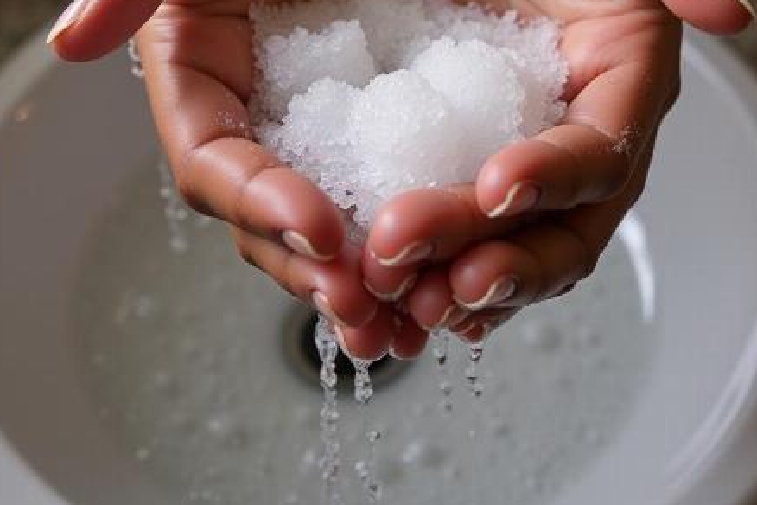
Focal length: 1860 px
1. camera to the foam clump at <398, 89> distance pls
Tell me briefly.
The camera is 534 mm from the foam clump at <398, 89>.
